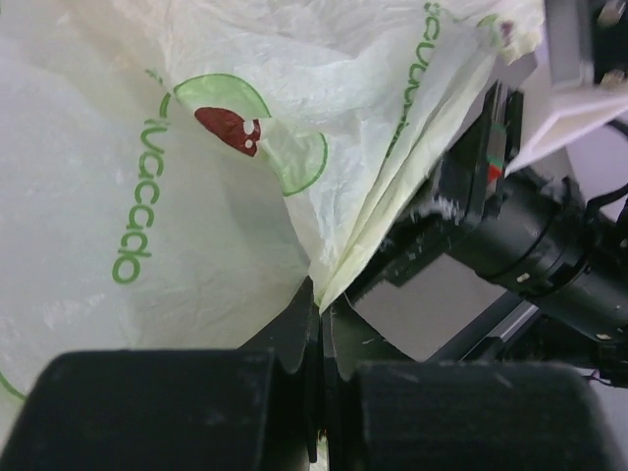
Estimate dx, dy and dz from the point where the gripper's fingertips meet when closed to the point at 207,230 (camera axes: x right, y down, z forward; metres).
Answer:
(-0.066, -0.023, 0.080)

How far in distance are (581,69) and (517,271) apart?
9.5 centimetres

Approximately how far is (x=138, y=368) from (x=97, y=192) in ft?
0.756

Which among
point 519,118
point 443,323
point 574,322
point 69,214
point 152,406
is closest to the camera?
point 152,406

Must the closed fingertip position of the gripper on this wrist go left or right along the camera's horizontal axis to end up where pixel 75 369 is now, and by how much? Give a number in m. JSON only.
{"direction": "left", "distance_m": 0.023}

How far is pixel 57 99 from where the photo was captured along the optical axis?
0.761 feet

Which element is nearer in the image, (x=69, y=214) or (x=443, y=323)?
(x=69, y=214)

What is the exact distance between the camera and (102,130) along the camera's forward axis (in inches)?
9.24

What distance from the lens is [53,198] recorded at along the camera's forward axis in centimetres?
22.4

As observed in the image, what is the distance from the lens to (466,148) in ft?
0.520

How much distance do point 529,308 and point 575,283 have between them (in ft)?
1.164

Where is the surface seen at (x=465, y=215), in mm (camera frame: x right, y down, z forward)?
(56, -8, 142)

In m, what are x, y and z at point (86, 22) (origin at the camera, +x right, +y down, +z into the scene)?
(-0.140, -0.131, 0.233)

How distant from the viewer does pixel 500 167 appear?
5.88 inches

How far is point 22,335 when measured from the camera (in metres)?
0.207

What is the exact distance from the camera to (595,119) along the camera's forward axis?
130 mm

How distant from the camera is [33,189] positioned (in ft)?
0.728

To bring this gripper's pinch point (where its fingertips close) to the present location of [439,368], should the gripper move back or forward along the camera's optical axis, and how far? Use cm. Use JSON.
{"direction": "back", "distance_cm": 11.5}

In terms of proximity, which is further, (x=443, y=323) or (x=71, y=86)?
(x=443, y=323)

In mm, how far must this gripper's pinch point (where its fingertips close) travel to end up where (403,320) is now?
253

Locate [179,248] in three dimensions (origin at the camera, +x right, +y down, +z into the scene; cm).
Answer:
(-8.1, 0.8, 22.8)

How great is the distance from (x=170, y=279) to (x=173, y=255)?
0.014m

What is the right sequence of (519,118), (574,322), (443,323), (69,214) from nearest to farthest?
(519,118), (574,322), (69,214), (443,323)

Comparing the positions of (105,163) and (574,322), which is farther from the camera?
(105,163)

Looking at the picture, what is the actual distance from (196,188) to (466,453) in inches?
8.86

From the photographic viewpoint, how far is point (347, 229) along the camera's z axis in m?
0.136

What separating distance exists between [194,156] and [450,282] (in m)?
0.310
